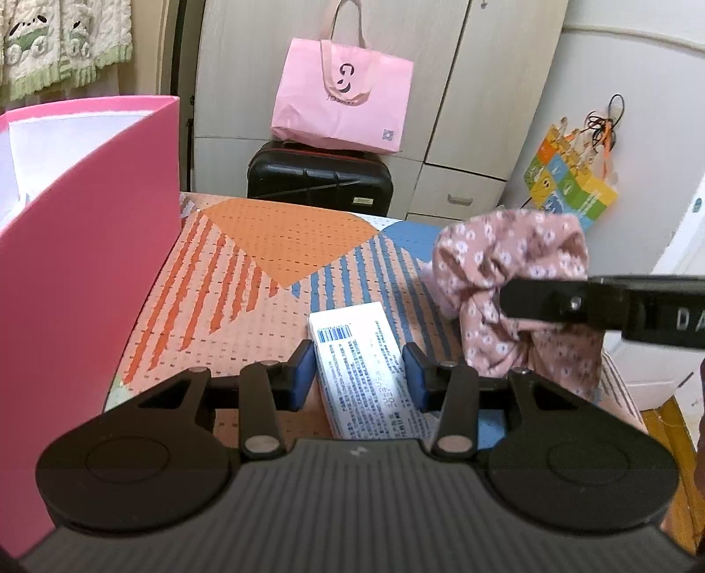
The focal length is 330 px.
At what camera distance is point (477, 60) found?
76.7 centimetres

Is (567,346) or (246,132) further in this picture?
(246,132)

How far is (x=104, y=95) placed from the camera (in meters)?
0.677

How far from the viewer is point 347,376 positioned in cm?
13.7

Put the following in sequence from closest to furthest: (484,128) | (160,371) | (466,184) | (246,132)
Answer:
1. (160,371)
2. (246,132)
3. (484,128)
4. (466,184)

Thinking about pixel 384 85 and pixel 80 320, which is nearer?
pixel 80 320

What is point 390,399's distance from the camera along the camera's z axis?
0.427ft

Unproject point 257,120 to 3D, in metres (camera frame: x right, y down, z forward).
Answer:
(-0.269, -0.418, 0.809)

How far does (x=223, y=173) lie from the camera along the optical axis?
89.2 centimetres

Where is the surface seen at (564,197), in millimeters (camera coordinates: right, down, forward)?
(499, -178, 658)

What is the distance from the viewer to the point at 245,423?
66mm

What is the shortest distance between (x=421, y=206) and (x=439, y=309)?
90.1 cm

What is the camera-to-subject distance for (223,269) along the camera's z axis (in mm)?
220

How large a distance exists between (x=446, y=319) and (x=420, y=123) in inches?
32.23

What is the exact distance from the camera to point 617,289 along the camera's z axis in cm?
8.3

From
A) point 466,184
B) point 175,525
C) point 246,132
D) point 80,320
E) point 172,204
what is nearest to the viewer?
point 175,525

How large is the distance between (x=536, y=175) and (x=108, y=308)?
952 millimetres

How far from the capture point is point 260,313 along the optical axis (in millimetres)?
199

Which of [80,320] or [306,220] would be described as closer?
[80,320]

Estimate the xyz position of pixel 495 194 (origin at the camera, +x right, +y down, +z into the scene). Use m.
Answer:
(0.505, -0.281, 1.089)

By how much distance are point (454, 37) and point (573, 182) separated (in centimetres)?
51.3

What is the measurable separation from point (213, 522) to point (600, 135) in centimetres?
91.5

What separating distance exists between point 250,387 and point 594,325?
0.116 m
